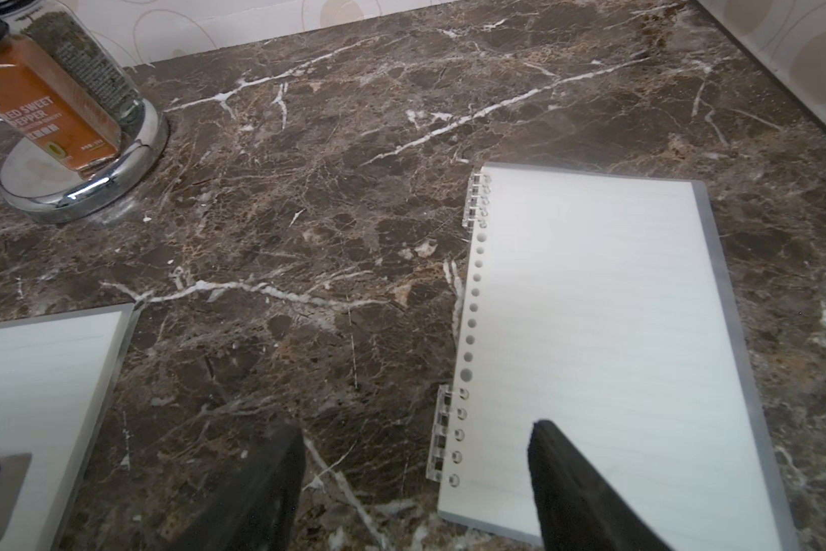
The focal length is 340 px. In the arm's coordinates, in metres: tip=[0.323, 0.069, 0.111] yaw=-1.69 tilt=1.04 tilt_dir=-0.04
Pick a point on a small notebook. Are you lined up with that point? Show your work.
Small notebook: pixel (600, 344)
Where the gripper would land if lowered vertically: (443, 457)
Gap right in the image ≈ 0.092 m
Gap up in the image ≈ 0.052 m
Image right, in the arm's axes = (cos(yaw), sin(yaw)) = (cos(-1.69), sin(-1.69)) = (-0.119, -0.993)
Image up, in the arm's axes = (-sin(yaw), cos(yaw)) = (0.993, -0.119)
Move = gap right * image right + gap up * image up = 0.092 * (-0.119, -0.993) + 0.052 * (0.993, -0.119) = (0.041, -0.098) m
Target = tip + move = (0.323, 0.069) + (0.041, -0.098) = (0.364, -0.029) m
Distance to move = sqrt(0.041^2 + (-0.098)^2) = 0.106 m
Lined up (within 0.02 m)? 0.106 >= 0.02, so no
